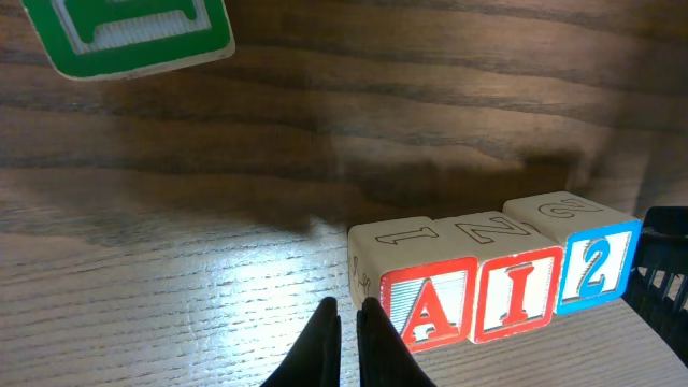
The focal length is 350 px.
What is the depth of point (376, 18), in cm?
9.8
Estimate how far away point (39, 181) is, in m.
0.088
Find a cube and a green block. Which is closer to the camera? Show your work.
Cube: at (519, 256), depth ≈ 10.0 cm
Green block: at (113, 39), depth ≈ 5.9 cm
Compare the depths: 5.9 < 10.0
Closer to the camera: green block
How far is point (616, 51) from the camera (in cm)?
12.4
